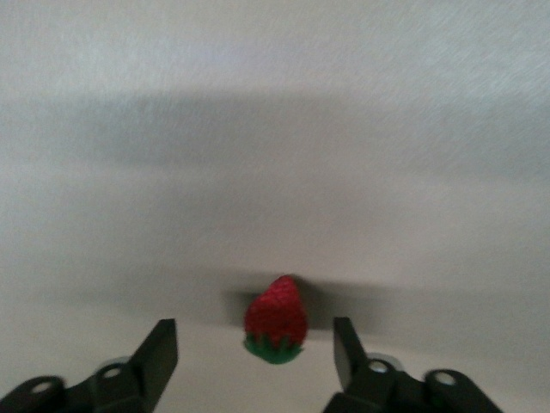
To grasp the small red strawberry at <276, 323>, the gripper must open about 2.9 cm.
